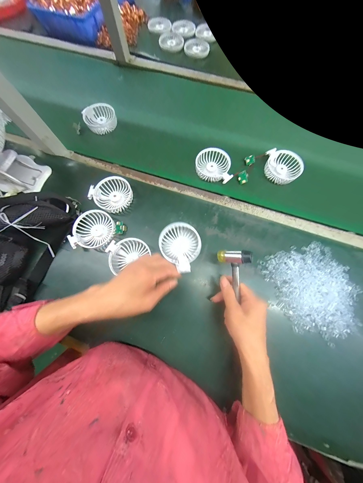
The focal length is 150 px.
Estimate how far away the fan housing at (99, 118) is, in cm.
45.6
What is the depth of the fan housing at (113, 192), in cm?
38.3
